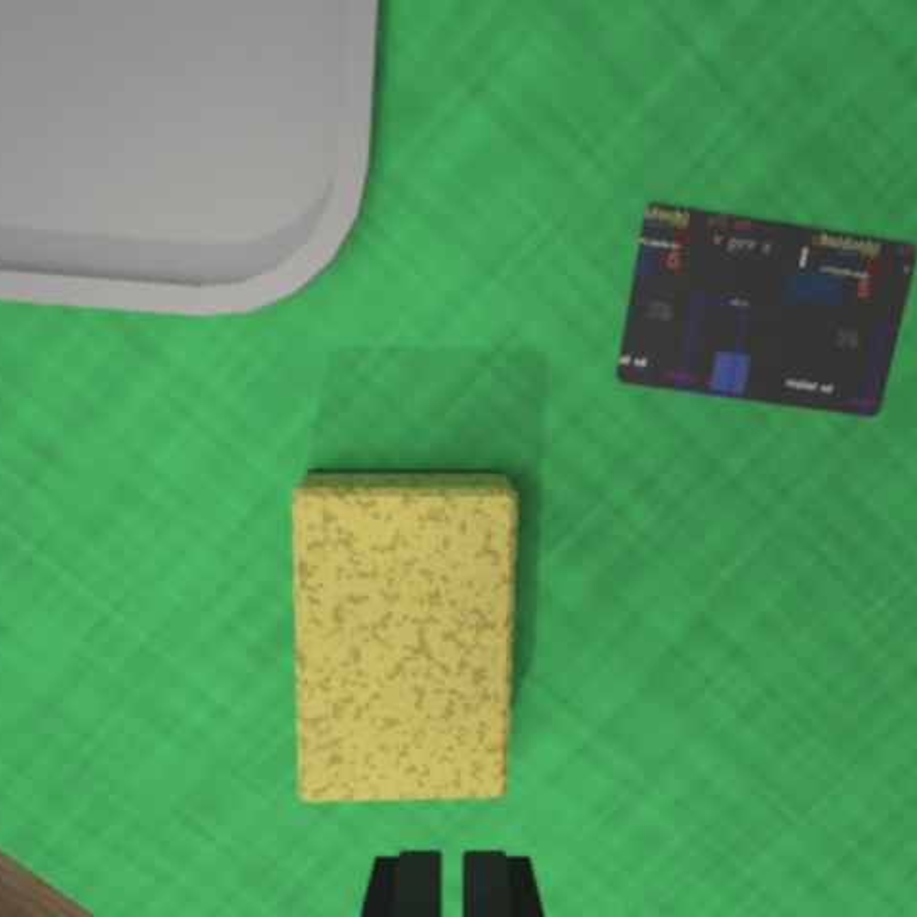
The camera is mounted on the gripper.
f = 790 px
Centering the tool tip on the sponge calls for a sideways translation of 1.4 centimeters to the left.
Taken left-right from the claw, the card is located 9.5 centimeters to the right.
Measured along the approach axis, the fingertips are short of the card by 13.4 centimeters.
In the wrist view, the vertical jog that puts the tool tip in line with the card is 9.2 centimeters up.
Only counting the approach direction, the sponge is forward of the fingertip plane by 9.9 centimeters.
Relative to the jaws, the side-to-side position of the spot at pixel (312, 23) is 3.8 centimeters to the left.
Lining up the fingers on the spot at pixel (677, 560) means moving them 7.3 centimeters to the right and 1.2 centimeters up.
